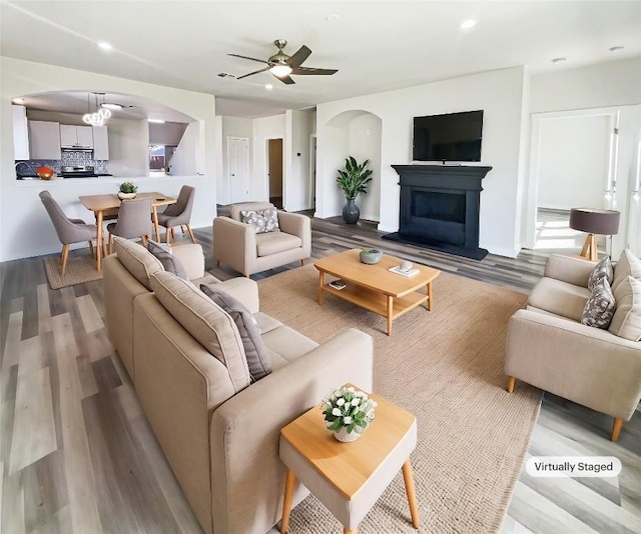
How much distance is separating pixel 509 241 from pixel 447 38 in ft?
10.1

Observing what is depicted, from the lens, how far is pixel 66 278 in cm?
444

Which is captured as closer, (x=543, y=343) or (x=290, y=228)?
(x=543, y=343)

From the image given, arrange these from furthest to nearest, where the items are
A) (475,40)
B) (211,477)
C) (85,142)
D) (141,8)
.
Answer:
1. (85,142)
2. (475,40)
3. (141,8)
4. (211,477)

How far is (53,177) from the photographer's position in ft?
19.8

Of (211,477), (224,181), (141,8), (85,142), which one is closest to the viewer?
(211,477)

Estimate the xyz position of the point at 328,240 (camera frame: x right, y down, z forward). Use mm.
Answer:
(136, -482, 6668)

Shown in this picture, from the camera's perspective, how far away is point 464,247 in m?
6.02

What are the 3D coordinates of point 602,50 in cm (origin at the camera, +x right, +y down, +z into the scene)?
(338, -260, 440)

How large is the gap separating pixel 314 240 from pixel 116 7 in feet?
13.9

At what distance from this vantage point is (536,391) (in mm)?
2383

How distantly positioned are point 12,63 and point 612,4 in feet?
22.3

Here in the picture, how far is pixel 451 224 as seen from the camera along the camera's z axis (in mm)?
6191

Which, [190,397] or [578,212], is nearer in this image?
[190,397]

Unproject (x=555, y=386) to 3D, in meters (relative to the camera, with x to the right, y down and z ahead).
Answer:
(1.36, 0.69, 2.12)

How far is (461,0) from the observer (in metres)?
3.04

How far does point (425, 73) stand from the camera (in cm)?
546

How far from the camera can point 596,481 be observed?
174cm

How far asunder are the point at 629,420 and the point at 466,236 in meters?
4.20

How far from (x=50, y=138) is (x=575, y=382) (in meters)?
10.7

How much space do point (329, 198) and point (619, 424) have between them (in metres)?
7.58

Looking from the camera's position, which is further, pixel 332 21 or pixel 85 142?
pixel 85 142

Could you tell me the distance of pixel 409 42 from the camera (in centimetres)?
409
